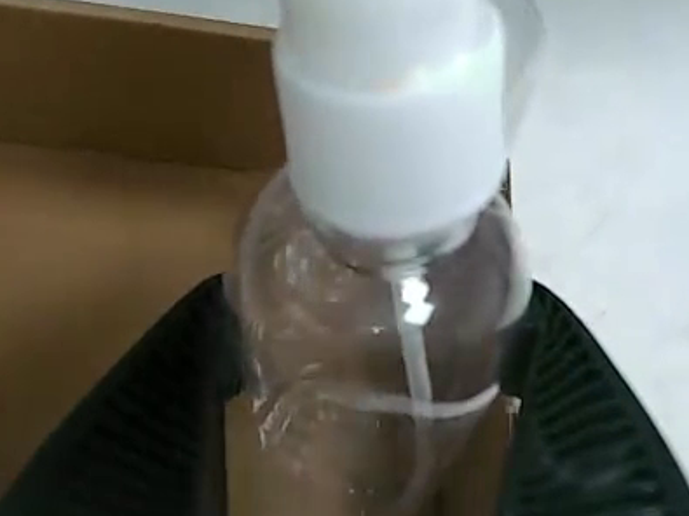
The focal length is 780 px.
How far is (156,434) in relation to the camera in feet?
0.335

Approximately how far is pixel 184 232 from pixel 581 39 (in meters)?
0.139

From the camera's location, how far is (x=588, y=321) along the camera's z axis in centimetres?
19.8

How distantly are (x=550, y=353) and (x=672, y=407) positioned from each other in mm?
89

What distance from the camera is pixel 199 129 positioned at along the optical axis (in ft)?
0.647

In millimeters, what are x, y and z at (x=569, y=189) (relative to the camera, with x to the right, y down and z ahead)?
(63, -19, 217)

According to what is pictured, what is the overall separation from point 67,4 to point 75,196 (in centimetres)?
5.4

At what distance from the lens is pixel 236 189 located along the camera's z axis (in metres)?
0.209

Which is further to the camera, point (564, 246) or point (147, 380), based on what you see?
point (564, 246)

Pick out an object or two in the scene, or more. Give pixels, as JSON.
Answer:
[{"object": "clear bottle", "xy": [381, 323]}]

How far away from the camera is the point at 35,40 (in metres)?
0.174

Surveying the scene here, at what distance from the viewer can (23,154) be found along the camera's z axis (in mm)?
209

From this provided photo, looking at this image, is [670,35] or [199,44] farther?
[670,35]

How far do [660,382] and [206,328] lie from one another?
0.395ft

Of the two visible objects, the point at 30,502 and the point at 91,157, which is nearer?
the point at 30,502

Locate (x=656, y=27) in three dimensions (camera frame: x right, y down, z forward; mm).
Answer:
(102, -76, 250)

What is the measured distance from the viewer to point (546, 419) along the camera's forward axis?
0.104 metres

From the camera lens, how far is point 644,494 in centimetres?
8.9
